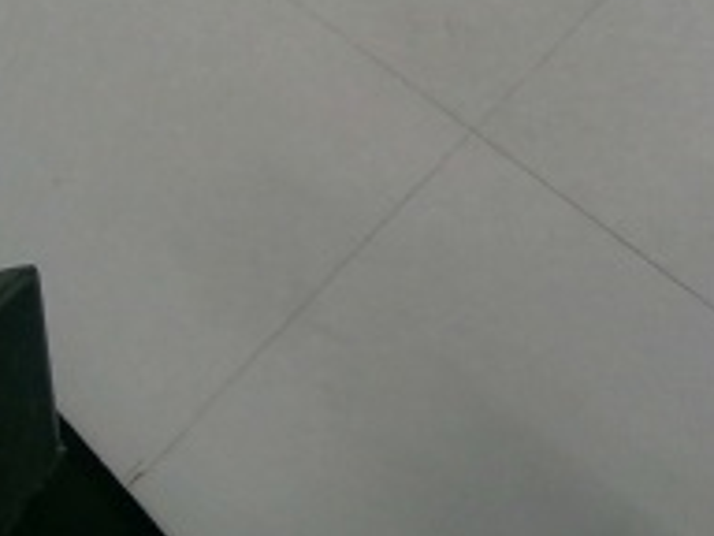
Q1. Is the spot at <370, 87> farther from the camera than the spot at <555, 385>, or is it the other way around? Tell me briefly.
A1. The spot at <370, 87> is deeper.

Q2. Looking at this photo, would you say the spot at <615, 333> is nearer to the camera than the spot at <65, 102>?
A2. yes

Q3. The spot at <351, 61> — depth? Tell me briefly.
A3. About 201 millimeters from the camera.

